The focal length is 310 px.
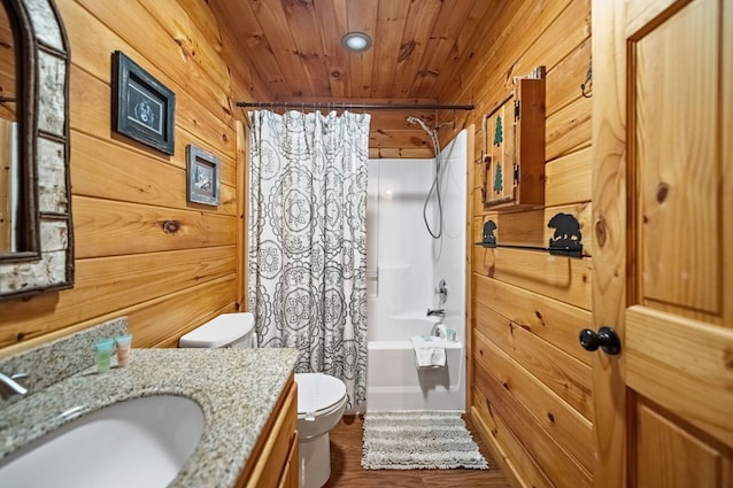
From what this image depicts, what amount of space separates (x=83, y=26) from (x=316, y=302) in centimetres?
158

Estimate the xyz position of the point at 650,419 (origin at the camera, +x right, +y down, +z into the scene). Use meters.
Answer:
(0.61, 0.38, 0.66)

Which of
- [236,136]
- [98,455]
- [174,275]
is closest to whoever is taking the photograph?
[98,455]

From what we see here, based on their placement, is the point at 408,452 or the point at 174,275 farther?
the point at 408,452

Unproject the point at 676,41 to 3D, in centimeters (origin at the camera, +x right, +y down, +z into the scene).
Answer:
(60, -39, 60)

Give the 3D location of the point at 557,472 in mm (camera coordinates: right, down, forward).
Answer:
(720, 861, 1157)

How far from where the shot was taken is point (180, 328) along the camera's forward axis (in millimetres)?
1322

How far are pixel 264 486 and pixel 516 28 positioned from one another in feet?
6.52

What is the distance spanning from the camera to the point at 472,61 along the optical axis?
79.6 inches

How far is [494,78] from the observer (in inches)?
68.3

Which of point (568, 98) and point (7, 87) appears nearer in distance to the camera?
point (7, 87)

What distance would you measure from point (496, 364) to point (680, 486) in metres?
1.11

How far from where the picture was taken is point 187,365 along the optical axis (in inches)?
34.6

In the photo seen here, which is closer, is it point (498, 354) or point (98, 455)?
point (98, 455)

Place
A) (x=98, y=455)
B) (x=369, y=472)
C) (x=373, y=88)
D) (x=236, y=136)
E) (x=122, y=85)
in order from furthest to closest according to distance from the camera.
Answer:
(x=373, y=88) > (x=236, y=136) > (x=369, y=472) > (x=122, y=85) > (x=98, y=455)

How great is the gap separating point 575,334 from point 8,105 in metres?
1.66

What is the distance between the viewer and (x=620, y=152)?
0.72m

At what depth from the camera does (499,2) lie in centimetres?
161

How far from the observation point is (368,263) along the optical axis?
2.87 metres

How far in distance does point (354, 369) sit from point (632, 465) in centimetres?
153

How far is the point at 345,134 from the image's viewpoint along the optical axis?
2.03 metres

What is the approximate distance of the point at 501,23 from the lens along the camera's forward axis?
64.1 inches

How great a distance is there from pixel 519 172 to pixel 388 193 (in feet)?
5.49
